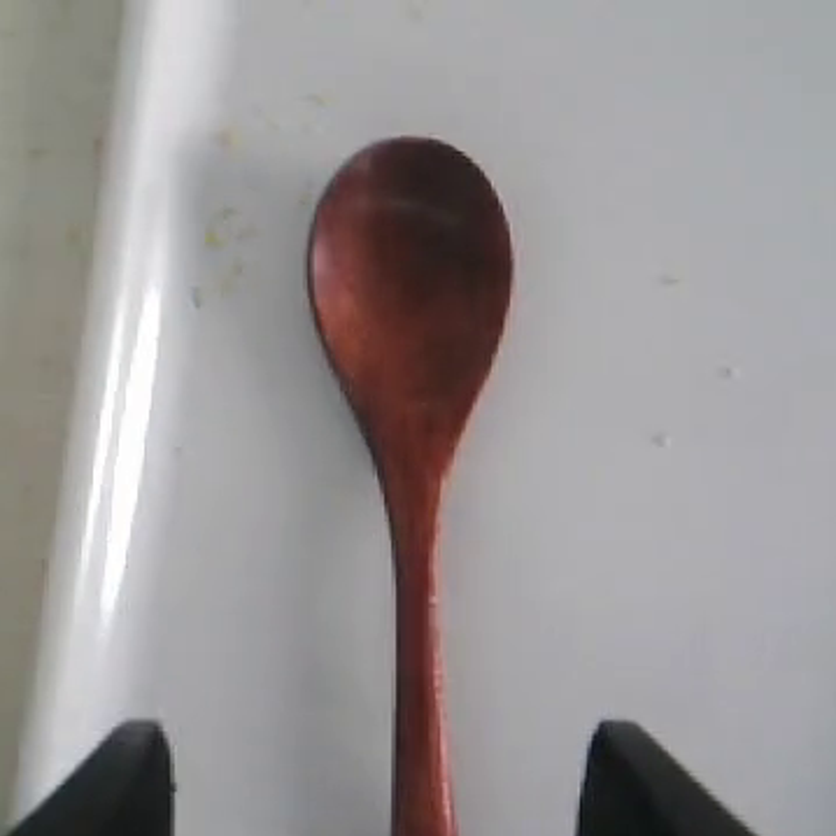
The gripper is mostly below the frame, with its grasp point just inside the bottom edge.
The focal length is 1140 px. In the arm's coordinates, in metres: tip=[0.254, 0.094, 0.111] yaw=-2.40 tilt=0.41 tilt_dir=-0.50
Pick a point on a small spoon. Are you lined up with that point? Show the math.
Small spoon: at (420, 583)
Where the gripper would land: (453, 678)
Error right in the picture ≈ -0.007 m
Error up in the picture ≈ 0.020 m
Picture right, in the arm's axes = (cos(yaw), sin(yaw)) = (cos(-2.40), sin(-2.40)) = (-0.737, -0.675)
Picture up, in the arm's axes = (-sin(yaw), cos(yaw)) = (0.675, -0.737)
Move = error right × picture right + error up × picture up = -0.007 × (-0.737, -0.675) + 0.020 × (0.675, -0.737) = (0.019, -0.010) m
New position = tip + move = (0.254, 0.094) + (0.019, -0.010) = (0.273, 0.084) m
Length of the move = √(0.019² + (-0.010)²) = 0.021 m
Lined up (within 0.02 m)? 0.021 ≥ 0.02, so no
